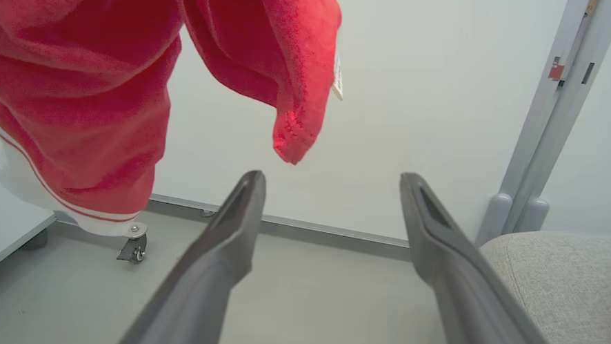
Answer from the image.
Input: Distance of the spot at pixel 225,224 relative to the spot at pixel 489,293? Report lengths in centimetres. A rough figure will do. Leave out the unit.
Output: 6
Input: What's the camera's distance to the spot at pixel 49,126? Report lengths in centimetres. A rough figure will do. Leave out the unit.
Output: 16
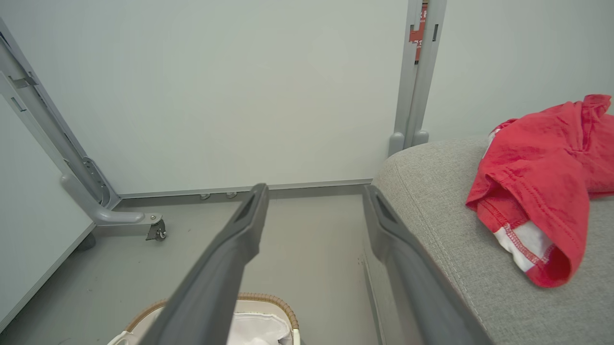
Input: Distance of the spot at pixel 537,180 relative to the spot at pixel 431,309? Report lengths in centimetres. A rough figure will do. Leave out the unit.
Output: 24
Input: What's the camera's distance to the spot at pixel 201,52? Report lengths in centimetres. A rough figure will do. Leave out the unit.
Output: 58
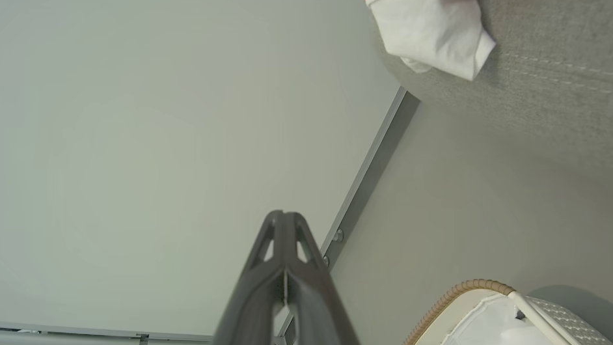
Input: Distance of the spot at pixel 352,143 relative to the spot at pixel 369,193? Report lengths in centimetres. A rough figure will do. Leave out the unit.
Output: 17
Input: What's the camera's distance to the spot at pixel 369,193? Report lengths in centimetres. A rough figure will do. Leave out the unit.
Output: 87
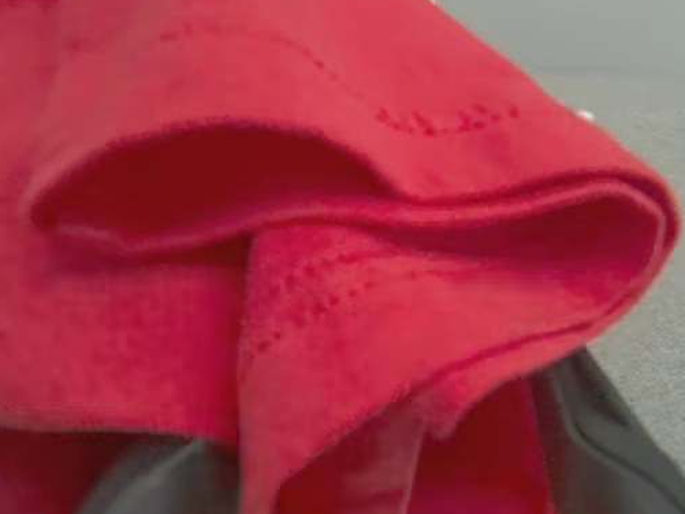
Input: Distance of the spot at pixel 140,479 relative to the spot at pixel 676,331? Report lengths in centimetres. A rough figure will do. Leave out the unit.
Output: 23
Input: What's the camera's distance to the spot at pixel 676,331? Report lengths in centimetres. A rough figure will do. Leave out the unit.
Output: 24
